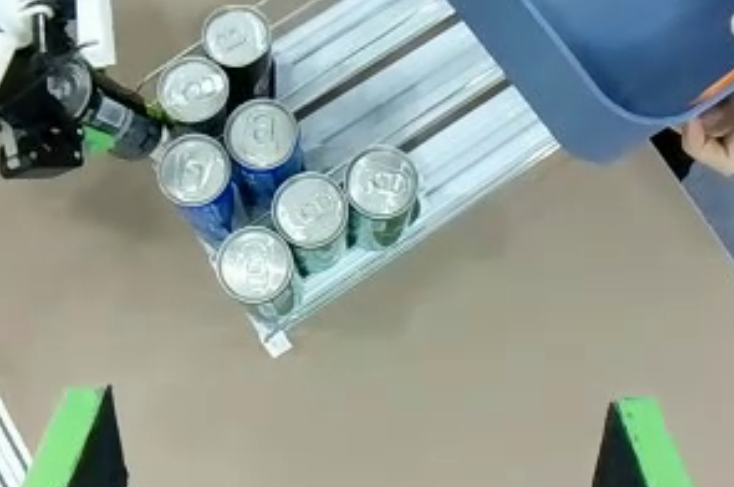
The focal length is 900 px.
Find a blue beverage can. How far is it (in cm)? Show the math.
Position in the image: (192, 167)
Edge pixels: (179, 207), (230, 163)
Span in pixels = √((230 - 179)² + (207 - 163)²) = 67 px
Real span ≈ 4.6 cm
Depth = focal length · real span / span in pixels = 900 · 4.6 / 67 = 61.8 cm
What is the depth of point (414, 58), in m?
0.779
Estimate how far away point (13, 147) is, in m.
0.544
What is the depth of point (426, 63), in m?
0.778
